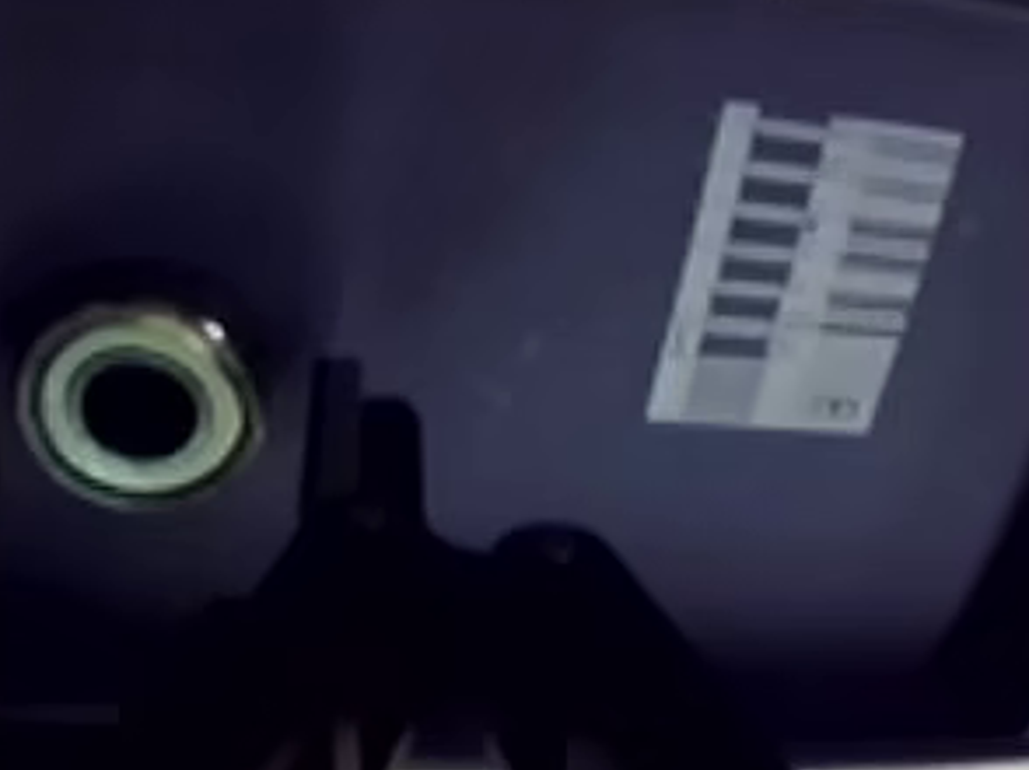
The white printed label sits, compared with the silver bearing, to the right in the photo.
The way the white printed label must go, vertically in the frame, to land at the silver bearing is down.
